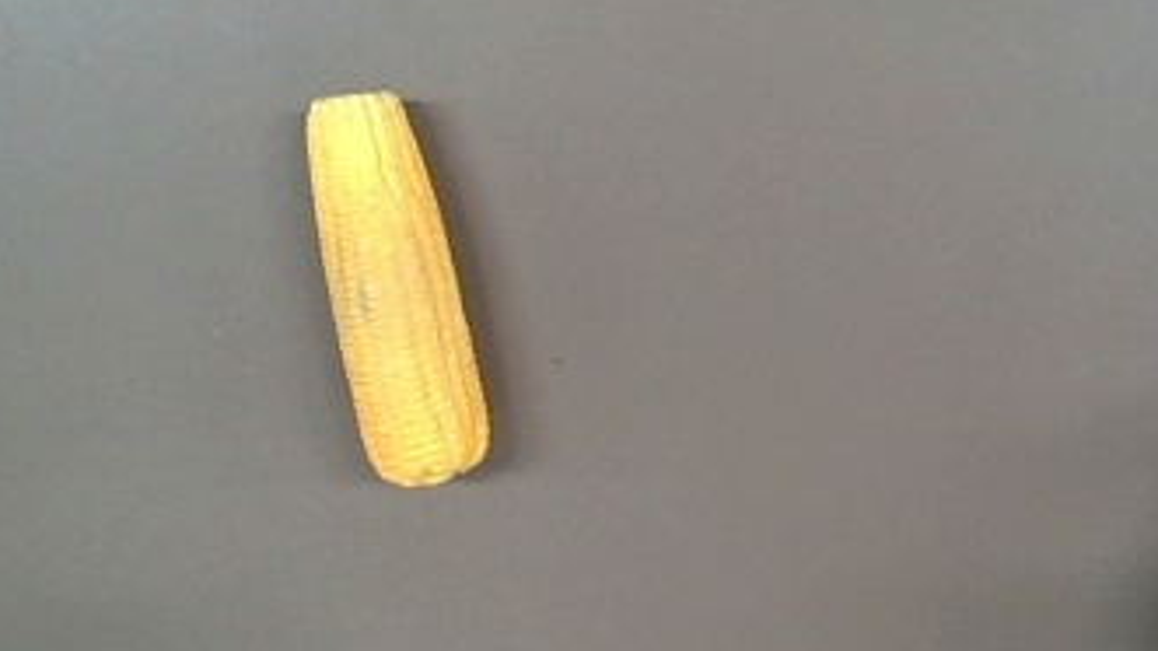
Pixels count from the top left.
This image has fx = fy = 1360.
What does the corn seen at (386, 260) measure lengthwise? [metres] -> 0.151 meters
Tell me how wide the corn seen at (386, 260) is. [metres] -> 0.049 meters
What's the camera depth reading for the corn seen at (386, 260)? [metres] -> 0.510 meters
